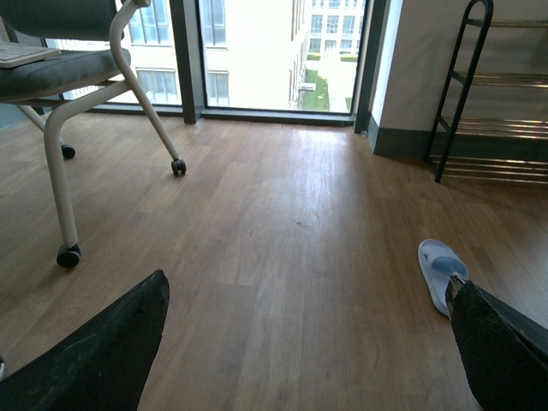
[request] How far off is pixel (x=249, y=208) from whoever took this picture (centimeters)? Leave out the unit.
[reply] 103.0
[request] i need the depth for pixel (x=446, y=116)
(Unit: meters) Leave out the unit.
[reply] 1.210
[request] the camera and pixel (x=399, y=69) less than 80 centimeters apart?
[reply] no
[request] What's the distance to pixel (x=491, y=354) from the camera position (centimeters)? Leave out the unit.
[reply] 7.9
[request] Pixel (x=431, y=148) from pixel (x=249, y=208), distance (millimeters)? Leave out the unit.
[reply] 746
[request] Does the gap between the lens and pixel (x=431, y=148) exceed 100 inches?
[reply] no
